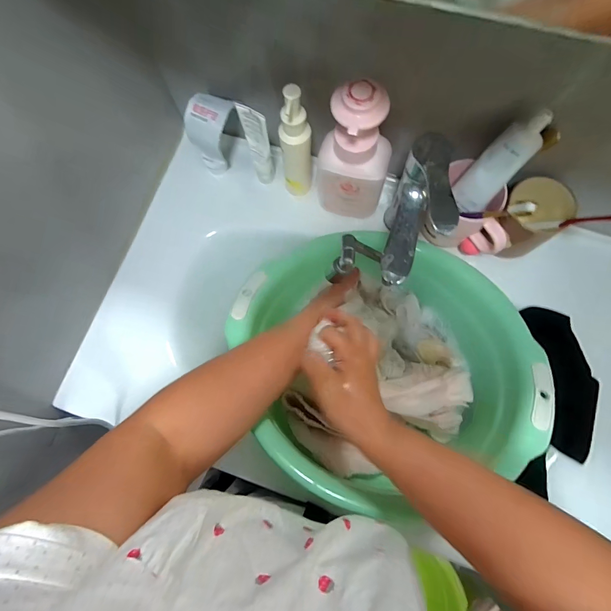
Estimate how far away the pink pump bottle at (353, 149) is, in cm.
43.8
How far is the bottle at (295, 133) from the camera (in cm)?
46.0
